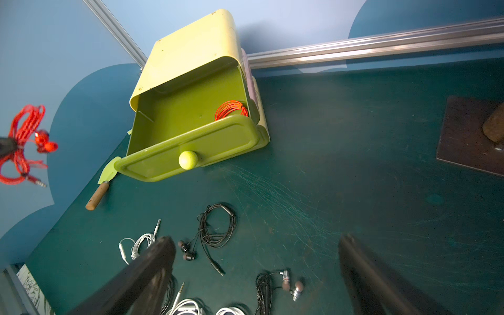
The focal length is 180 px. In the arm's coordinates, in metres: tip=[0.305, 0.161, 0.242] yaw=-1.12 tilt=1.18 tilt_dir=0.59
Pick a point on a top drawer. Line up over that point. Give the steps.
Top drawer: pixel (231, 138)
Where the gripper would land: (303, 287)
Offset right in the picture ≈ -0.047 m
Offset up in the picture ≈ 0.137 m
Picture right, in the arm's axes = (cos(yaw), sin(yaw)) = (cos(-1.12), sin(-1.12)) = (0.436, -0.900)
Picture up, in the arm's axes = (-sin(yaw), cos(yaw)) = (0.900, 0.436)
Move = offset right * picture right + offset up * picture up = -0.047 * (0.436, -0.900) + 0.137 * (0.900, 0.436) = (0.103, 0.102) m
Target = tip + move = (0.305, 0.161) + (0.103, 0.102) = (0.408, 0.263) m
Length of the move = sqrt(0.103^2 + 0.102^2) = 0.145 m
Lined up already (within 0.02 m)? 0.145 >= 0.02, so no
